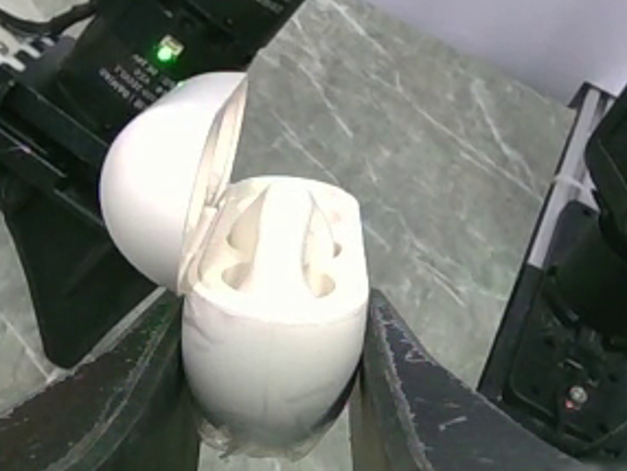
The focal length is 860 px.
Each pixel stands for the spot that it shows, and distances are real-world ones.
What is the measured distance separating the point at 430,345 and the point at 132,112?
0.234 metres

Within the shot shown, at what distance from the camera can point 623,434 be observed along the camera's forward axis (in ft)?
1.495

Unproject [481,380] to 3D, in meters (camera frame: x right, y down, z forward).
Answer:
(0.091, 0.078, 0.469)

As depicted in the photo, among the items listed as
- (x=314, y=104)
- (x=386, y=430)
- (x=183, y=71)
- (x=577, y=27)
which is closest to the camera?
(x=386, y=430)

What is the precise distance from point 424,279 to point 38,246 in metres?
0.248

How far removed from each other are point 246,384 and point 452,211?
0.470 metres

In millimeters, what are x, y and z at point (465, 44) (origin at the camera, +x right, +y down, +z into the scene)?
(138, -173, 771)

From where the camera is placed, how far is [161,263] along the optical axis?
0.356ft

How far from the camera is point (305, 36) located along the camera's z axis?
2.170ft

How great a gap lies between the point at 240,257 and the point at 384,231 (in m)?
0.422

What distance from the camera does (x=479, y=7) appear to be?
0.746 meters

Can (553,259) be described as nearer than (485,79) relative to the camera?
Yes

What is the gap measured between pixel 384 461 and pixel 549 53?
724mm

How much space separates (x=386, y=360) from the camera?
107 millimetres

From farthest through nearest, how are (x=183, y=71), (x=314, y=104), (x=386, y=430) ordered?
(x=314, y=104)
(x=183, y=71)
(x=386, y=430)

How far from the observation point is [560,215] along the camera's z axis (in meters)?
0.591

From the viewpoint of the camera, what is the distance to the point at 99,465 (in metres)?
0.074

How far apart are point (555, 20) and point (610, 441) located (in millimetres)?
408

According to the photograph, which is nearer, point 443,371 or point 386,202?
point 443,371

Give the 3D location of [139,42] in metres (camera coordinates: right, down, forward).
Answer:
(-0.060, -0.067, 0.296)

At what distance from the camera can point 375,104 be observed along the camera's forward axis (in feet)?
2.047

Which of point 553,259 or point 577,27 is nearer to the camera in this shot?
point 553,259

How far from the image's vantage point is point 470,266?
531mm
